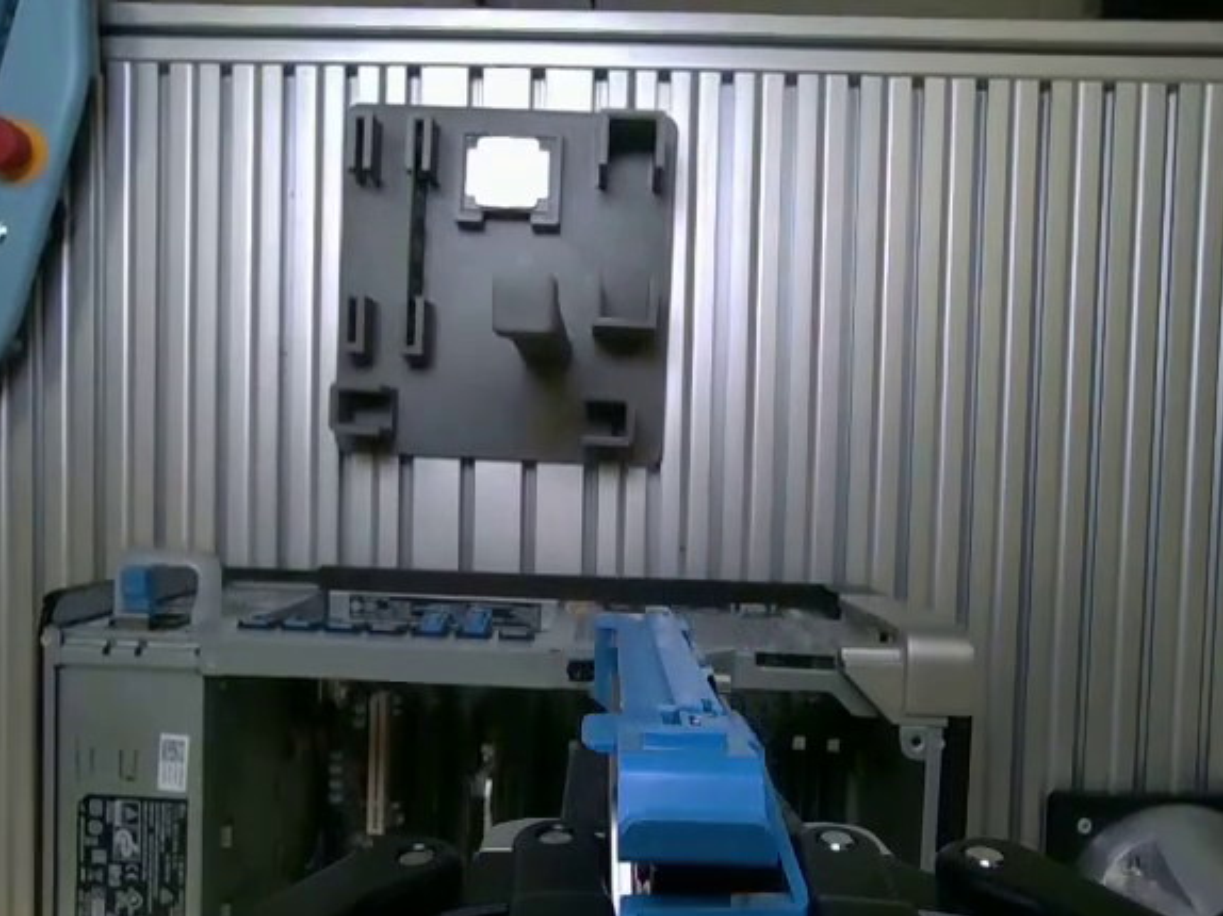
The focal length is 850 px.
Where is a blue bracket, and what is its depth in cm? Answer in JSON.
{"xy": [695, 793], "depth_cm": 11.1}
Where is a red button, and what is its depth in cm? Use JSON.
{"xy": [1, 143], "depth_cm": 47.3}
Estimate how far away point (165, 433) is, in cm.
52.9
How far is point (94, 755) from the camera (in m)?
0.375
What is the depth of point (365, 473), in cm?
53.1
